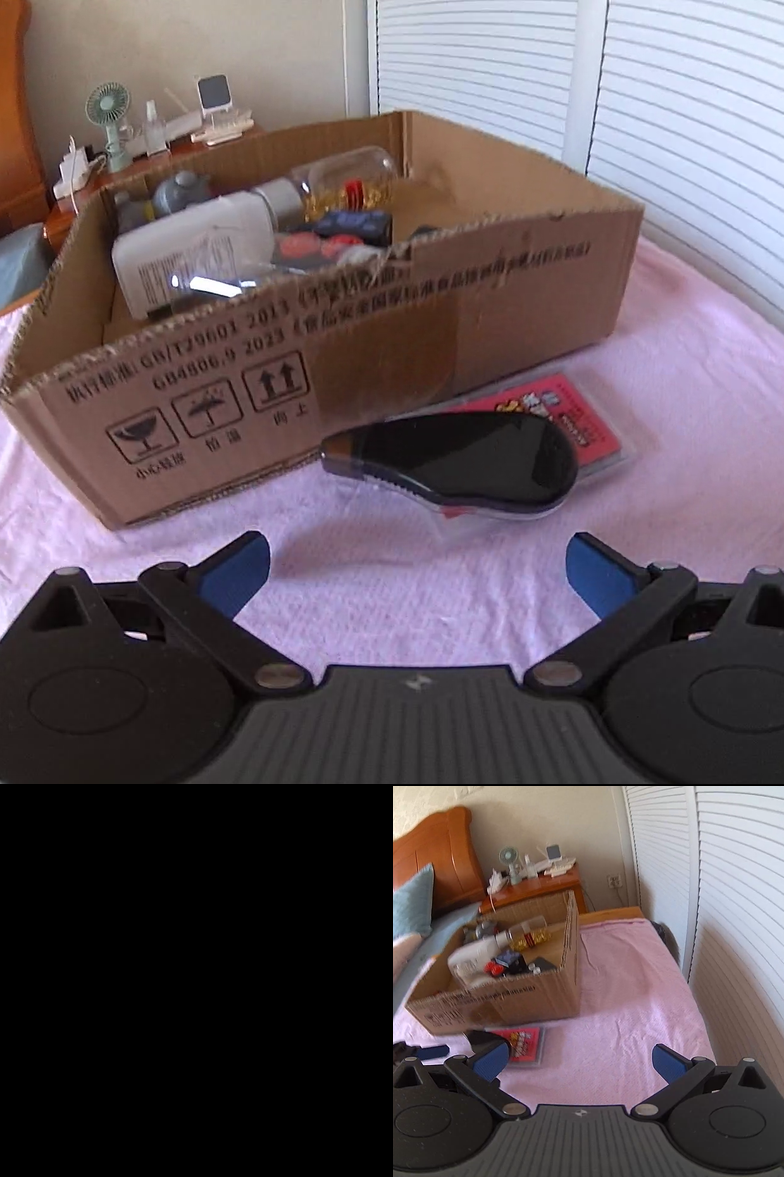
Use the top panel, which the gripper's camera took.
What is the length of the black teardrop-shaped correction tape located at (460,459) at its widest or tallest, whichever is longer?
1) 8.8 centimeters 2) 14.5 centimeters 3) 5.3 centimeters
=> 1) 8.8 centimeters
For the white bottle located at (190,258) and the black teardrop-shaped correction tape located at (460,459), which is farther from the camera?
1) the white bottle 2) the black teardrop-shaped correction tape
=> 1) the white bottle
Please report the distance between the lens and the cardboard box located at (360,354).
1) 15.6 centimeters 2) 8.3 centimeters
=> 1) 15.6 centimeters
